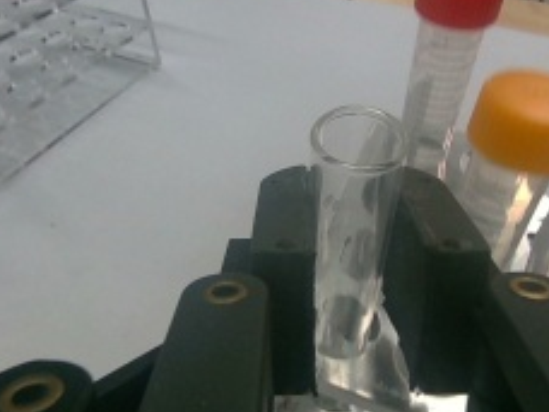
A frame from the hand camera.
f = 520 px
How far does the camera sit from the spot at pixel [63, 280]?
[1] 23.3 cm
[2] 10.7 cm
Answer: 1
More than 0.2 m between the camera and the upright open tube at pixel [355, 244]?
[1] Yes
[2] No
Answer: 2
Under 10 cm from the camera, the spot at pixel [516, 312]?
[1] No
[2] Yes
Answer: 2
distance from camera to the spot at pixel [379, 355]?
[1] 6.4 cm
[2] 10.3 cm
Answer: 2
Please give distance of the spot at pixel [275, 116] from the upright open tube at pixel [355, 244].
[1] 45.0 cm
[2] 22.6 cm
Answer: 2
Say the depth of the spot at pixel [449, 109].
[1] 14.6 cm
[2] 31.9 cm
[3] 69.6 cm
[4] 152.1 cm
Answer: 1
